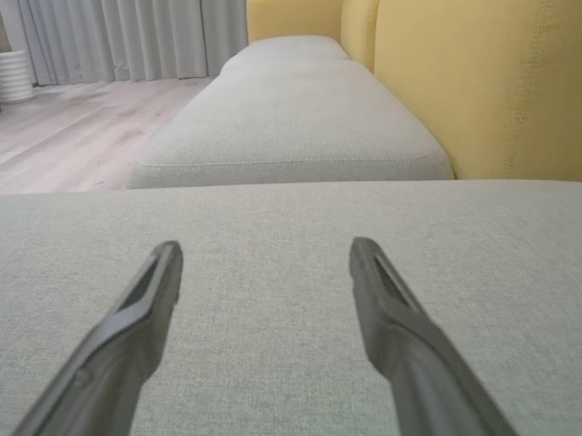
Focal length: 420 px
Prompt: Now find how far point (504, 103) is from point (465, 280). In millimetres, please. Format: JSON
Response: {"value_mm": 404}

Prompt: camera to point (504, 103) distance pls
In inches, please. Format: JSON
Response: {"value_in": 23.7}

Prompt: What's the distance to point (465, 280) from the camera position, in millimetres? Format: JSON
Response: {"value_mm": 301}

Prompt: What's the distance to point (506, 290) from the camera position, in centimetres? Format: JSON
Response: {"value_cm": 29.2}

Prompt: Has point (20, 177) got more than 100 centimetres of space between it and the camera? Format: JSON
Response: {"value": true}

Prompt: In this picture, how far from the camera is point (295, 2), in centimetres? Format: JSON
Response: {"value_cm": 269.0}

